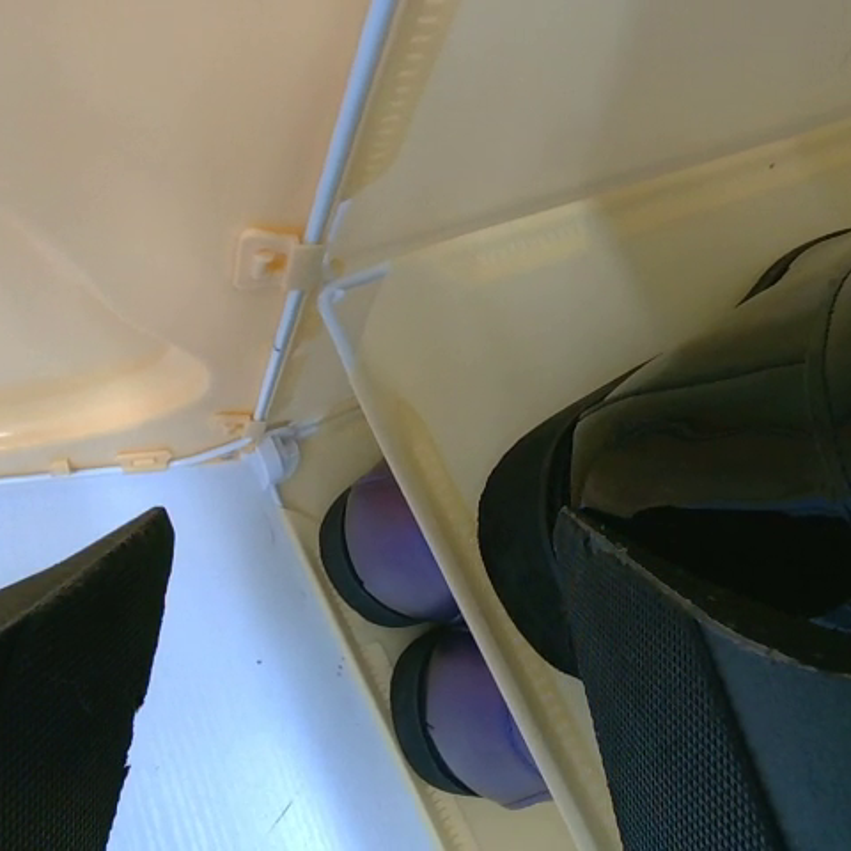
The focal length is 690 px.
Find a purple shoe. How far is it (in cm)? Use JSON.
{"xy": [461, 740], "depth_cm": 25.7}
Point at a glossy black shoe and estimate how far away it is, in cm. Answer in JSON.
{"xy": [765, 456], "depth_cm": 10.7}
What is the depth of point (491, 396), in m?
0.20
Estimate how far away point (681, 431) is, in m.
0.12
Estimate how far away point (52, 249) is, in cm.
15.8
